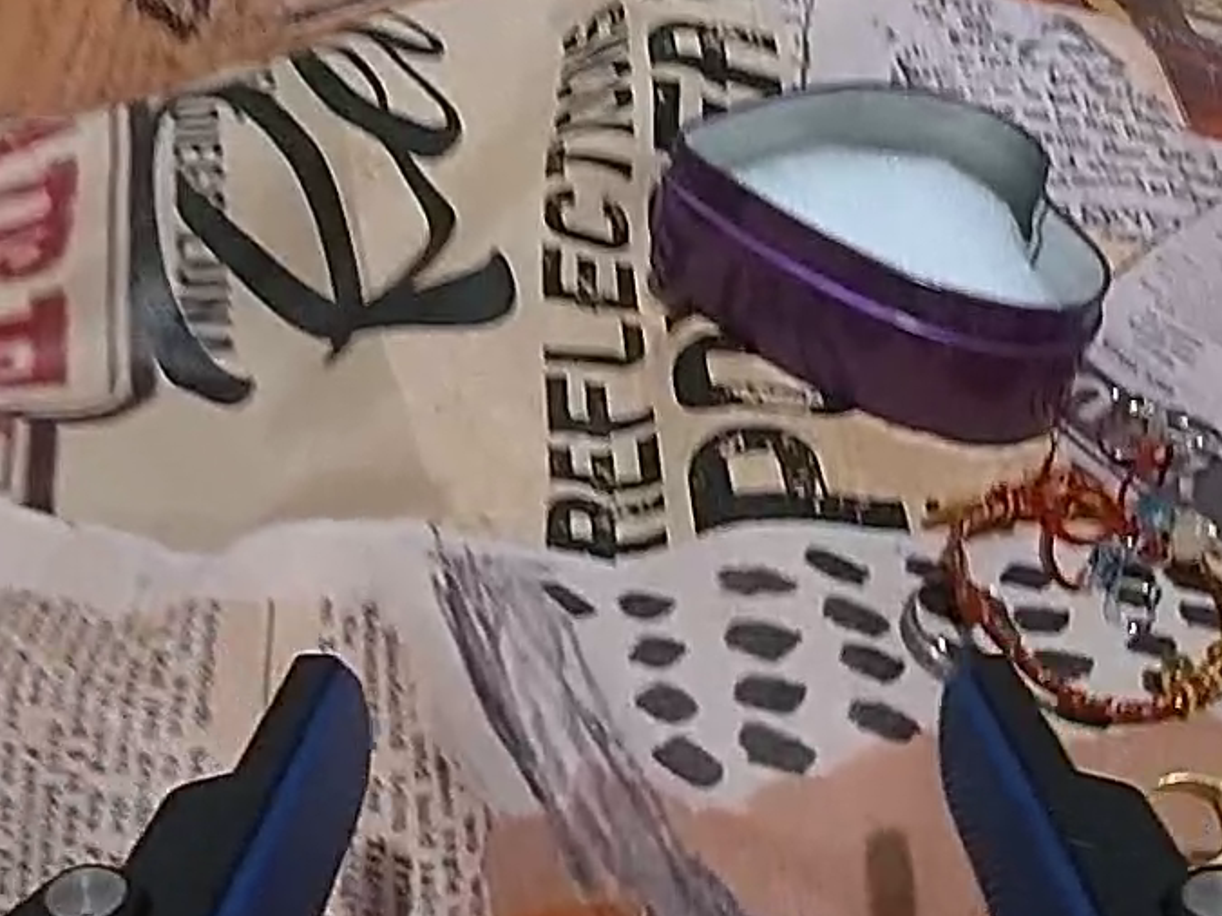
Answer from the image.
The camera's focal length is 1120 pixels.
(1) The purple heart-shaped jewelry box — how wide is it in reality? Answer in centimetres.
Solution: 9.8 cm
